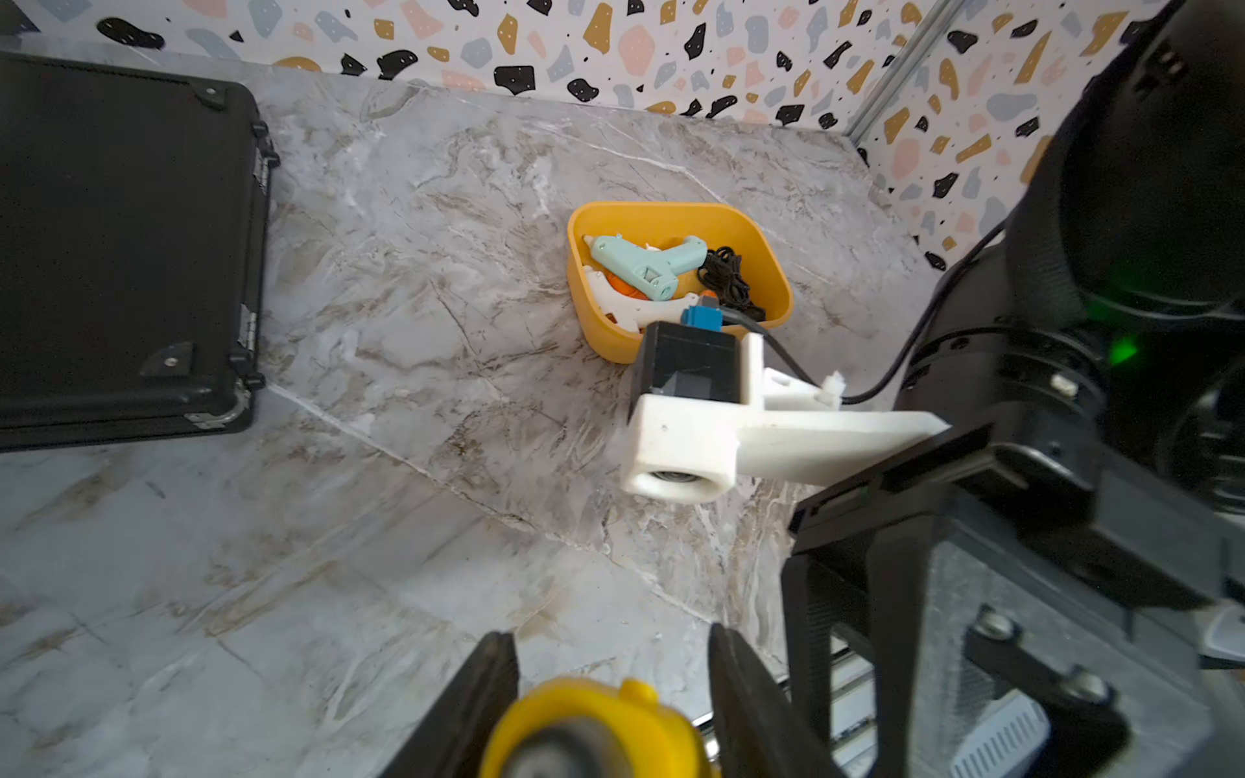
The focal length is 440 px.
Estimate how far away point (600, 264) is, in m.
0.471
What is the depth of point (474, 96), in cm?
55.3
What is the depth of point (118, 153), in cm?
32.2
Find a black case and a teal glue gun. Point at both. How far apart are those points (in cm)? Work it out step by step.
Black case: pixel (136, 155), depth ≈ 32.7 cm
Teal glue gun: pixel (646, 268), depth ≈ 45.1 cm
Gap across the image ≈ 39.3 cm
Depth gap = 45.1 - 32.7 = 12.4 cm
Total distance = sqrt(gap across the image^2 + depth gap^2) = sqrt(39.3^2 + 12.4^2) = 41.2 cm
